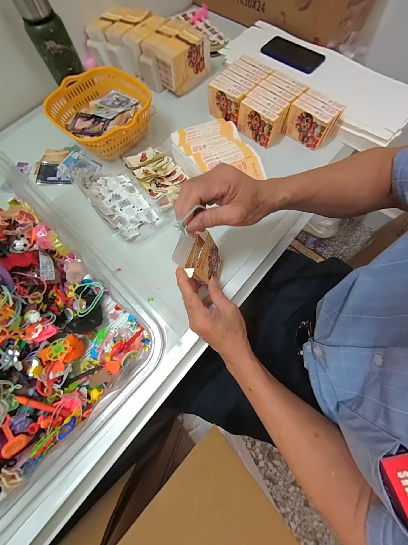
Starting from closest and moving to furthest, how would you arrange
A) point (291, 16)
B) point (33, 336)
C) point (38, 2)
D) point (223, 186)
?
point (223, 186), point (33, 336), point (38, 2), point (291, 16)

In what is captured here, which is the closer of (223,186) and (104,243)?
(223,186)

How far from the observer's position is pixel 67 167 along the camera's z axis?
49.5cm

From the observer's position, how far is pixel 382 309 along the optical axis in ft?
0.837

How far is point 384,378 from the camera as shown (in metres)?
0.203

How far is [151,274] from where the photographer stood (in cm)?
40.8

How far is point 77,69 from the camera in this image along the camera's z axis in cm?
49.2

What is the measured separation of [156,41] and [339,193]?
1.935 feet

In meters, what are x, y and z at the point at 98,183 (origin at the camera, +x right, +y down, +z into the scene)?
(-0.226, -0.191, 0.447)

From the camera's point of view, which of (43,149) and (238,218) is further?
(43,149)

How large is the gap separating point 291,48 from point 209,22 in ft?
1.124

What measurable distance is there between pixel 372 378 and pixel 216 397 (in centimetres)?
33.2

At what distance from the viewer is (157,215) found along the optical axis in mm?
438

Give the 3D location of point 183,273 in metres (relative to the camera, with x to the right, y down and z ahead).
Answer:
(-0.031, 0.001, 0.306)

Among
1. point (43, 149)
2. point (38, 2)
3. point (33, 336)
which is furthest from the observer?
point (43, 149)

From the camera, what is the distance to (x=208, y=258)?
0.340 m

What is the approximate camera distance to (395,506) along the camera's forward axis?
0.535 feet

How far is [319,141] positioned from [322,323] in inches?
16.54

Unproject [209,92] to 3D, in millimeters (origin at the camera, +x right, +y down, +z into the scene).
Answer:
(12, -426, 493)

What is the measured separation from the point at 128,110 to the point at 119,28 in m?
0.262

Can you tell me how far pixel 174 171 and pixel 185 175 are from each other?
29 millimetres

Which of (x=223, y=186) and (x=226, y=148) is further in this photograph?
(x=226, y=148)

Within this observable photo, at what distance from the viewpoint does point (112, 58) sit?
56.5 cm
